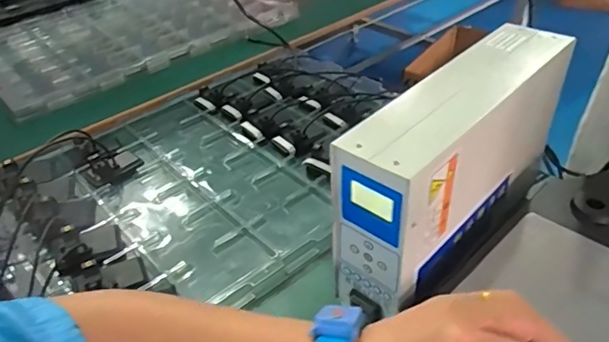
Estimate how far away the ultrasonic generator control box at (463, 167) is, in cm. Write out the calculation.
Endpoints: (575, 40), (338, 299)
Physical span ≈ 36.5 cm
Span in the image = sqrt((575 - 338)^2 + (299 - 40)^2) = 351 px
Focal length ≈ 500 px
Depth = focal length * physical span / span in the image = 500 * 36.5 / 351 = 52.0 cm
